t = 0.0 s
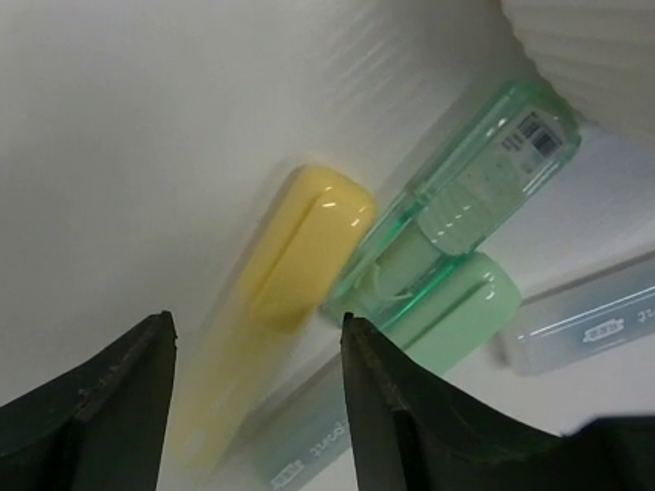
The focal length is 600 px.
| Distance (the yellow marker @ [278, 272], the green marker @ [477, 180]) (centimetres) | 5.9 |
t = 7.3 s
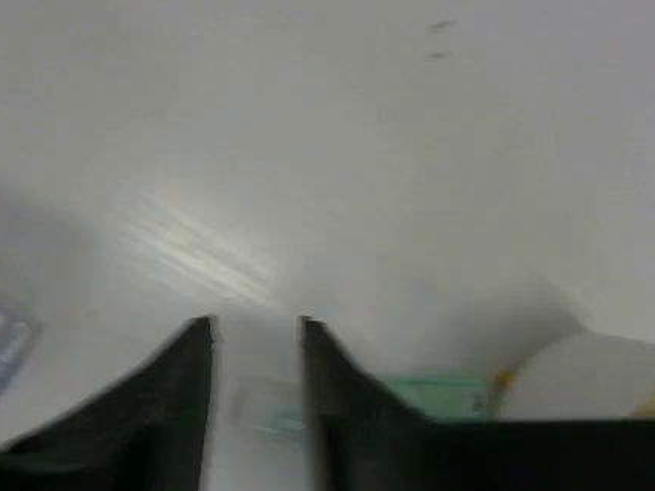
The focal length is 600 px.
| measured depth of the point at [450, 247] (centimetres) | 36.9 |
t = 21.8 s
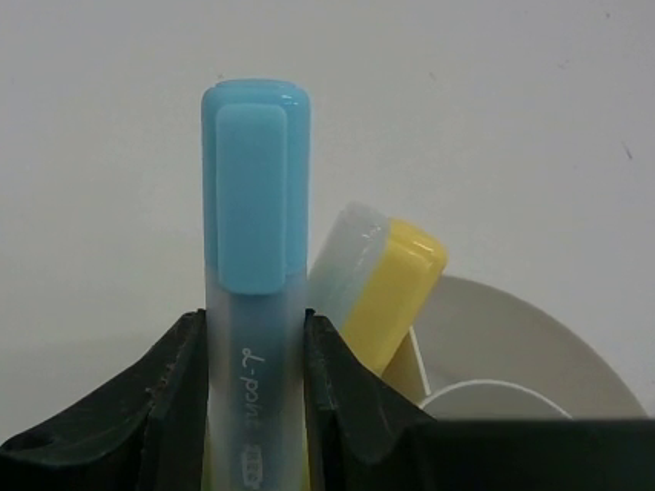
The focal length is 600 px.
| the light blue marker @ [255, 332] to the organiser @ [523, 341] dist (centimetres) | 10.6 |
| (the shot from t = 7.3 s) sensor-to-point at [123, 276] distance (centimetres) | 27.9 |
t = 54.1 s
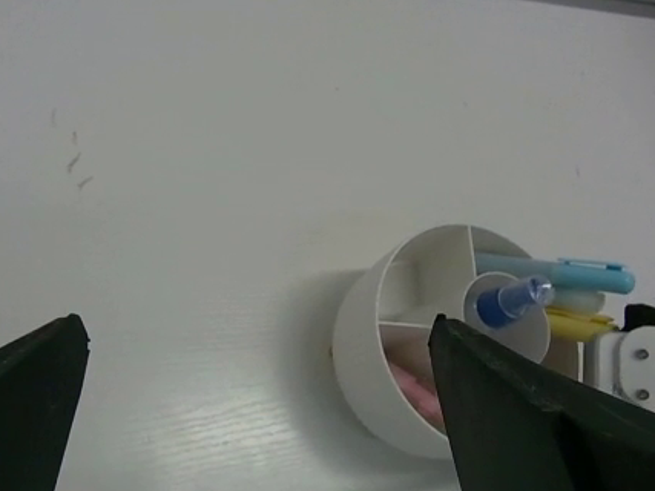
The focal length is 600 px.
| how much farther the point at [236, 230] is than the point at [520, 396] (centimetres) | 35.0 |
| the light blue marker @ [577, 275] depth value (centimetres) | 38.8 |
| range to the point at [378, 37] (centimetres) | 57.7 |
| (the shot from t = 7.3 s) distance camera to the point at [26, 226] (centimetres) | 25.7 |
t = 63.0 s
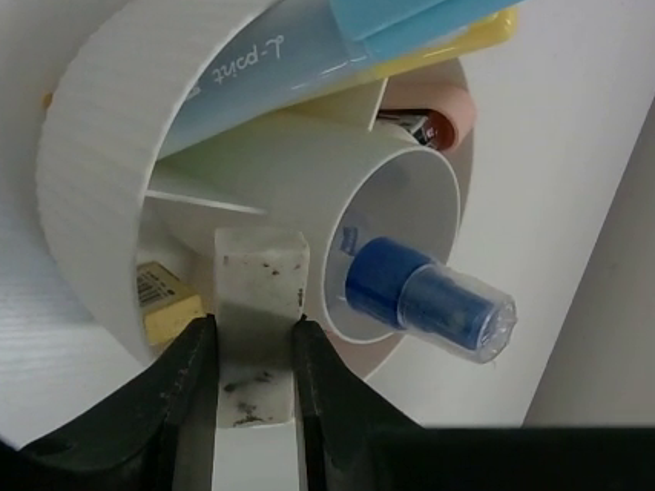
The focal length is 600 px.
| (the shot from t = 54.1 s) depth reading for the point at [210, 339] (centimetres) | 40.8 |
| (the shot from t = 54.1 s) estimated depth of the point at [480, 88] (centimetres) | 60.4 |
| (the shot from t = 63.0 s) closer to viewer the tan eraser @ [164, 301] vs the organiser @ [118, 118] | organiser |
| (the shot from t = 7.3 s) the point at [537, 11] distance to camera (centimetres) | 38.5 |
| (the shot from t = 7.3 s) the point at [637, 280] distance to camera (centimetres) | 45.3 |
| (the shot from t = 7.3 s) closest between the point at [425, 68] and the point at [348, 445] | point at [348, 445] |
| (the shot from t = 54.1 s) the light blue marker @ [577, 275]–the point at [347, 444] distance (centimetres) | 18.9 |
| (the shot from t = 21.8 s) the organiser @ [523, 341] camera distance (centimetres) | 19.9 |
